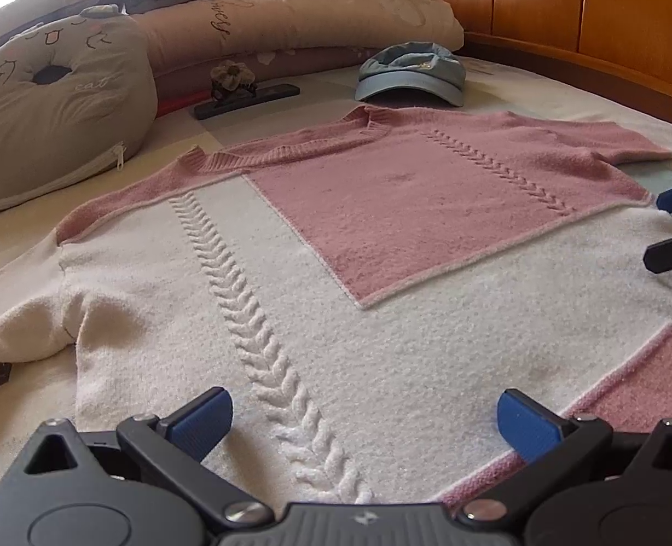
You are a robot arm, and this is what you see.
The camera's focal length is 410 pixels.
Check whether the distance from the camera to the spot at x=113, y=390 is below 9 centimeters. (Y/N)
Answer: N
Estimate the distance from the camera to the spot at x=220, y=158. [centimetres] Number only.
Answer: 36.3
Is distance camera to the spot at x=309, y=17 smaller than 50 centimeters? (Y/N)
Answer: N
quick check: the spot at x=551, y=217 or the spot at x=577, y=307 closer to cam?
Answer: spot at x=577, y=307
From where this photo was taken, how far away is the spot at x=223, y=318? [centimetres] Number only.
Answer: 20.1
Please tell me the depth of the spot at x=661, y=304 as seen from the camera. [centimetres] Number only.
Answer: 18.1
